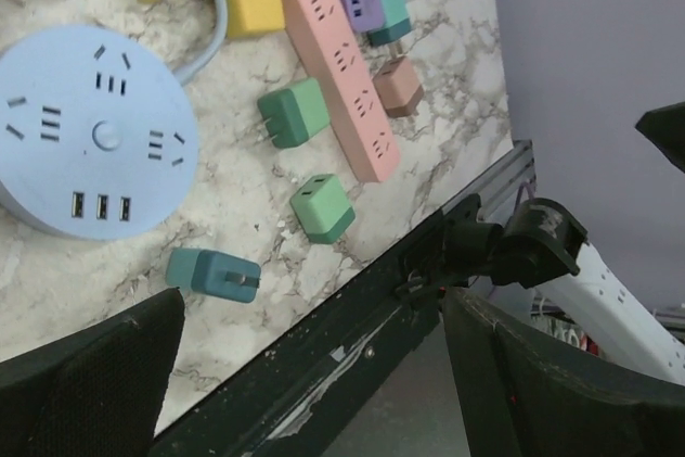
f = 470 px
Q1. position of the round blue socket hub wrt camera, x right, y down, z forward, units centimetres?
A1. (-12.5, -5.4, 23.1)

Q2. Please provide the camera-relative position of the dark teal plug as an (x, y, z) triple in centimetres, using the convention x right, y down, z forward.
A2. (-7.2, 2.1, 27.4)

